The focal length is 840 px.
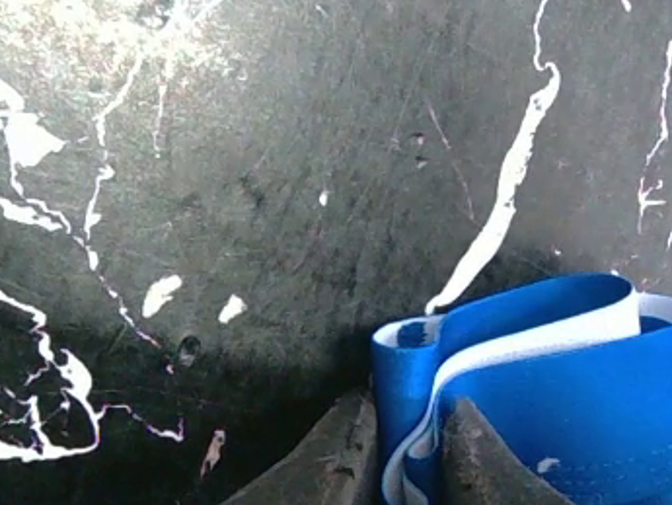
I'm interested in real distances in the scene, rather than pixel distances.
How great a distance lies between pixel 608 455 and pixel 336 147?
2.98 inches

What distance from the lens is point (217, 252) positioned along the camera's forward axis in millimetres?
129

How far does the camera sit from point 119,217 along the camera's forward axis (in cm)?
12.0

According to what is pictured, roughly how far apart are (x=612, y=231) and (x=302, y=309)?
0.074 meters

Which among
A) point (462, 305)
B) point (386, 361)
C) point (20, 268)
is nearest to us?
point (20, 268)

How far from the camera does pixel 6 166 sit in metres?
0.111

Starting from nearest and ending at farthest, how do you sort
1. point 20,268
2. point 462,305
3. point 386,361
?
point 20,268 → point 386,361 → point 462,305

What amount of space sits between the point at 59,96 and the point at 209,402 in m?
0.051

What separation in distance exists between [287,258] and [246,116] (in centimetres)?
2.3

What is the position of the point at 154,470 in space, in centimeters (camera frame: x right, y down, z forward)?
(-2.8, 3.4, 13.2)

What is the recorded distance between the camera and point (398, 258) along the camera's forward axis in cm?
14.6

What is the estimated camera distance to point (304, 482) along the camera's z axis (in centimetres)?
9.9

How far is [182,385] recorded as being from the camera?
131 mm

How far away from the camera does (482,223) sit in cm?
15.4

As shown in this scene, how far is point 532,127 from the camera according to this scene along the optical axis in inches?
6.08

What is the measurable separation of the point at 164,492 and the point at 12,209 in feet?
0.164

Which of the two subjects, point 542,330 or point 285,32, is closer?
point 285,32

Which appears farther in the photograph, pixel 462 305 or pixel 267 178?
pixel 462 305

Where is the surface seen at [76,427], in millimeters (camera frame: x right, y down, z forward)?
(-37, 25, 124)

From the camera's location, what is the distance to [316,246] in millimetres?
137

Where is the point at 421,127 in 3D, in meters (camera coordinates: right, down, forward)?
(0.015, -0.021, 0.142)

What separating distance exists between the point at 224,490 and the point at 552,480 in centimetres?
5.9

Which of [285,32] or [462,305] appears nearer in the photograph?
[285,32]
